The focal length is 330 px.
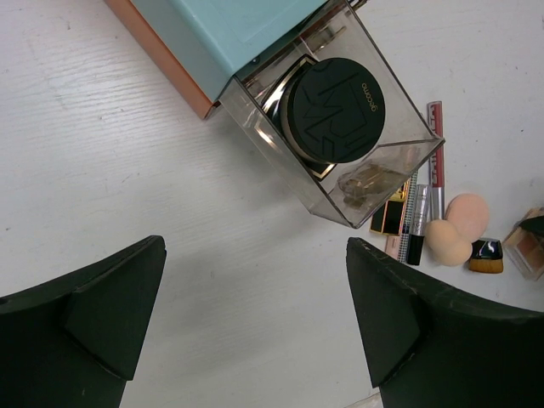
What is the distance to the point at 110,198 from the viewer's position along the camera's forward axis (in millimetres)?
287

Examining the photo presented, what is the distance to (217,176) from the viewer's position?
31.0 cm

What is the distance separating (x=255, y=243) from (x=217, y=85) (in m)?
0.175

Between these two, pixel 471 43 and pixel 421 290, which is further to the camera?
pixel 471 43

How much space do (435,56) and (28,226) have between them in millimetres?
431

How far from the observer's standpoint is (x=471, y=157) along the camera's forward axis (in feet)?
1.270

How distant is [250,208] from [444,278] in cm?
25.4

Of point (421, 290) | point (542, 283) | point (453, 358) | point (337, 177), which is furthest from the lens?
point (542, 283)

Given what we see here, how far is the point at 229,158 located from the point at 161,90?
8.3 cm

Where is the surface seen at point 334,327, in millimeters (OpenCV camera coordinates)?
(74, 130, 359)

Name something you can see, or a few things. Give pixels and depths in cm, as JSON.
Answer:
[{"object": "drawer box", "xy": [229, 34], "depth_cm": 15.9}]

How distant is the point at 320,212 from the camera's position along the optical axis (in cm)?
22.3

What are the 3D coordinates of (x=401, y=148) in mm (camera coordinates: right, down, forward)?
(89, -39, 218)

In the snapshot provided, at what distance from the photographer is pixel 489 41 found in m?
0.378

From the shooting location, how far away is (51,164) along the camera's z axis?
0.893 ft

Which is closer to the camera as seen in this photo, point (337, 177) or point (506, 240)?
point (337, 177)

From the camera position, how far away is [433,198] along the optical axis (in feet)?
1.229

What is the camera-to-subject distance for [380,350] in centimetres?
10.3
